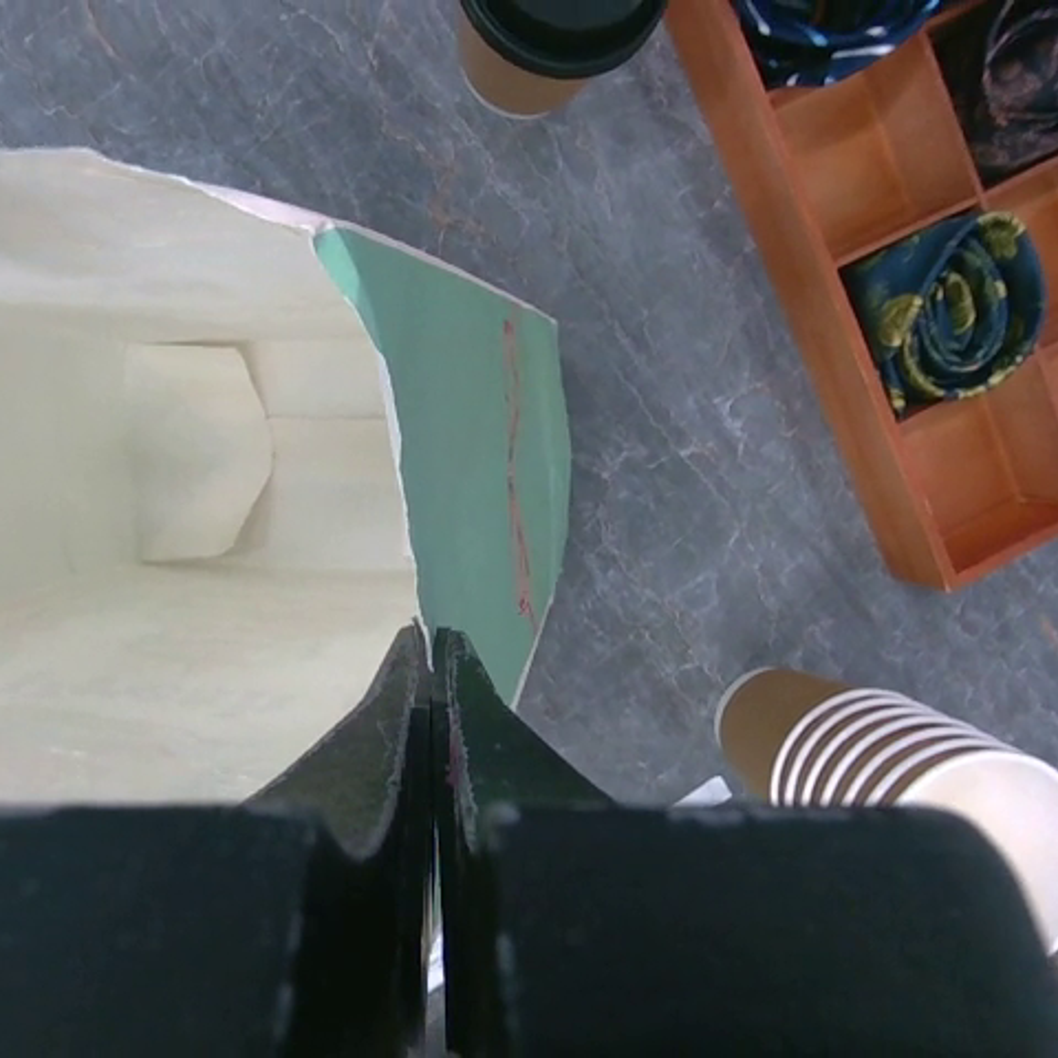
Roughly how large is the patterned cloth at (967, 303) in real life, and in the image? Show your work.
Actual size ≈ 8.3 cm
Edge pixels: (869, 341), (1042, 275)
Size in pixels = √((1042 − 869)² + (341 − 275)²) = 185 px
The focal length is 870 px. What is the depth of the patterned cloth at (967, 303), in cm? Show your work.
Depth = focal length × actual size ÷ size in pixels = 870 × 8.3 ÷ 185 = 39.0 cm
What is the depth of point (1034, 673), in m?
0.496
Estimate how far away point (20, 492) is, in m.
0.311
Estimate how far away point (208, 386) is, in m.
0.387
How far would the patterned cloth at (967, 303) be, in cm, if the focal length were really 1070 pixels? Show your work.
Depth = focal length × actual size ÷ size in pixels = 1070 × 8.3 ÷ 185 = 48.0 cm
